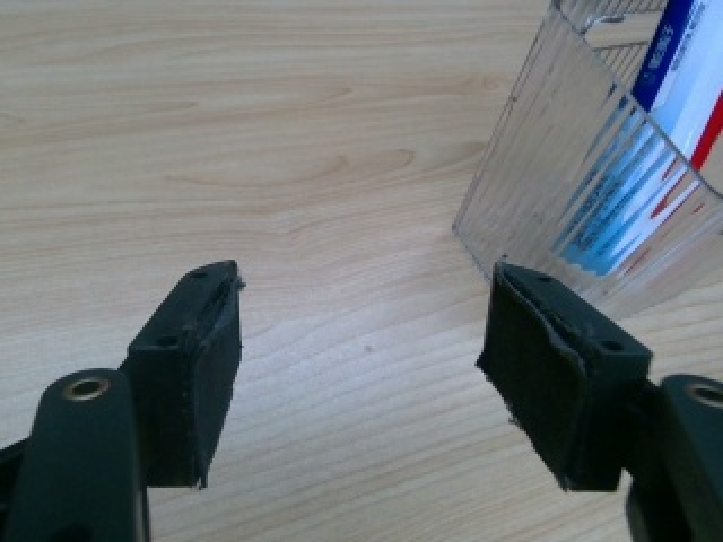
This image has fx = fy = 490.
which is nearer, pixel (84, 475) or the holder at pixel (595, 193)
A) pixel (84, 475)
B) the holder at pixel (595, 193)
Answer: A
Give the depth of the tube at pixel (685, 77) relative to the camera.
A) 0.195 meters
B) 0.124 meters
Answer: A
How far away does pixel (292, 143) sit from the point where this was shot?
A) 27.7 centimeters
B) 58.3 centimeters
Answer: A
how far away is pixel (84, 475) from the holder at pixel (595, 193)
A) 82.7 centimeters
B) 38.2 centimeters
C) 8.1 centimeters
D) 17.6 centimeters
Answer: D
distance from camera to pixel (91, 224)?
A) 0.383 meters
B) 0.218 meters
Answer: B
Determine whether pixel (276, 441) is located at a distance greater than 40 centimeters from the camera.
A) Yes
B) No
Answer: B
